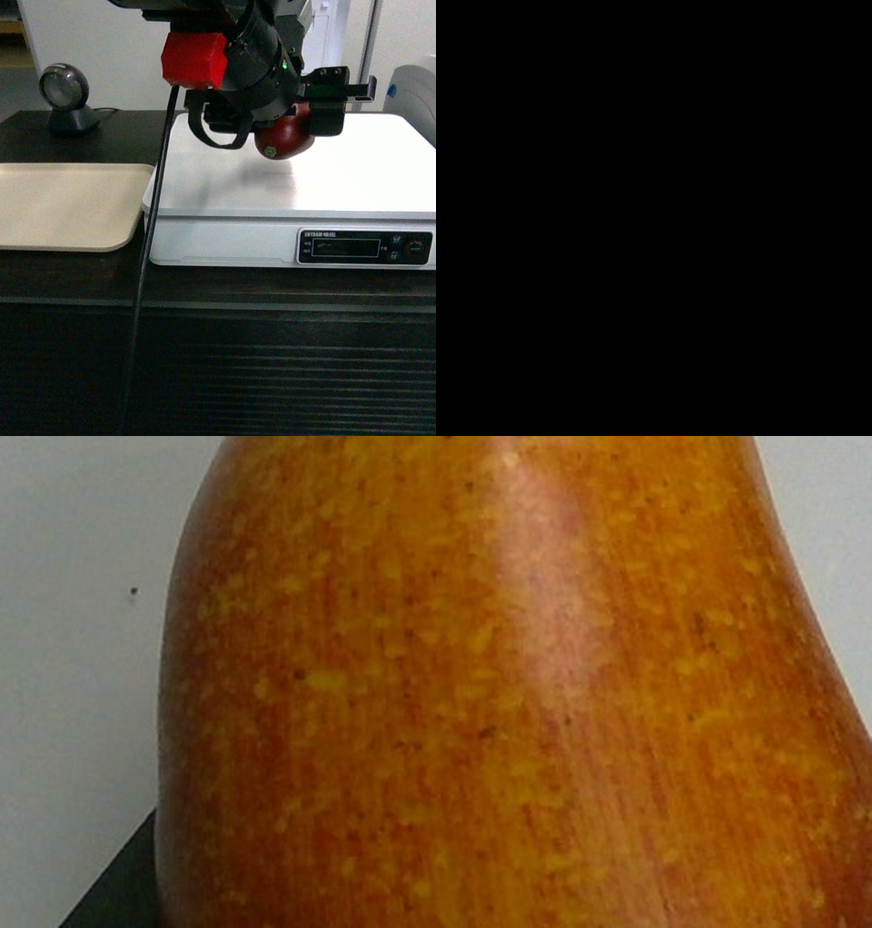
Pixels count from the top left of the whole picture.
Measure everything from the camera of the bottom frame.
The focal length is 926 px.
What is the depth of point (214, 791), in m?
0.06
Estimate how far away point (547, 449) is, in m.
0.06
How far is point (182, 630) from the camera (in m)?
0.07
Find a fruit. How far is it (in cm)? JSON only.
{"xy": [531, 720], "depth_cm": 5.7}
